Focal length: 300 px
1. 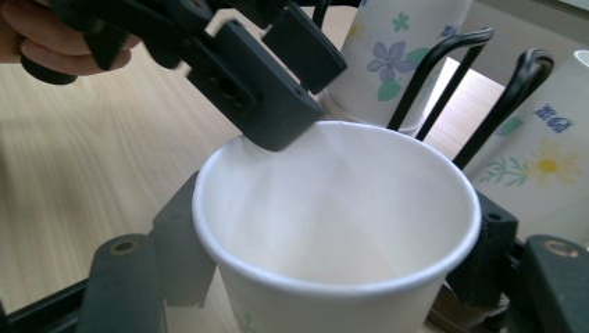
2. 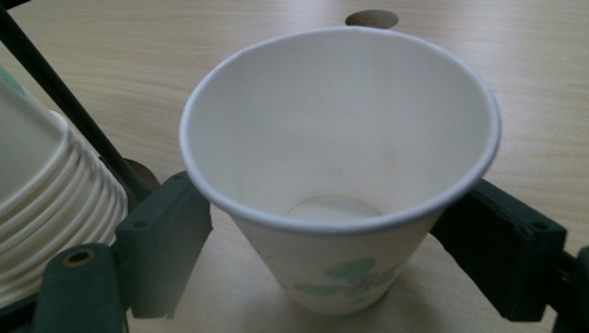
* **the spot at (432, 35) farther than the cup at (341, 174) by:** 13.2 centimetres.
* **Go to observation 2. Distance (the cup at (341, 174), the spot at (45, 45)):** 39.2 centimetres.
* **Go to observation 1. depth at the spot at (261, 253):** 9.7 centimetres.
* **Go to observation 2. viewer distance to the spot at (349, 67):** 10.2 centimetres.
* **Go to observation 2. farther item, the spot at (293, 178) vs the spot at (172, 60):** The spot at (172, 60).
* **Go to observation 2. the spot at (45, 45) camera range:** 33.5 centimetres.
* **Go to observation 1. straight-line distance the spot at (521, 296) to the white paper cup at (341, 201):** 5.3 centimetres.
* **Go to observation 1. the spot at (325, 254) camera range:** 10.9 centimetres.
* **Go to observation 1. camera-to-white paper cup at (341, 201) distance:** 10.3 centimetres.
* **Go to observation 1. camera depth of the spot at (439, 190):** 8.1 centimetres.
